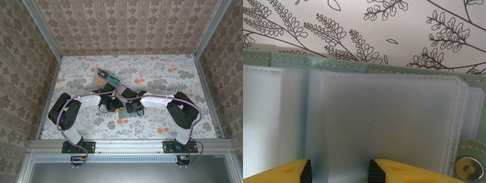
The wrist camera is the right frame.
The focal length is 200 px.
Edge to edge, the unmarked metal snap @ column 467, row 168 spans 0.4 in.
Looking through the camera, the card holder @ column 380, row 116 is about 3.2 in away.
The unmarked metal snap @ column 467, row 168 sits 3.2 in from the camera.
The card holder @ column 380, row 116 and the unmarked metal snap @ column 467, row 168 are 1.7 in apart.
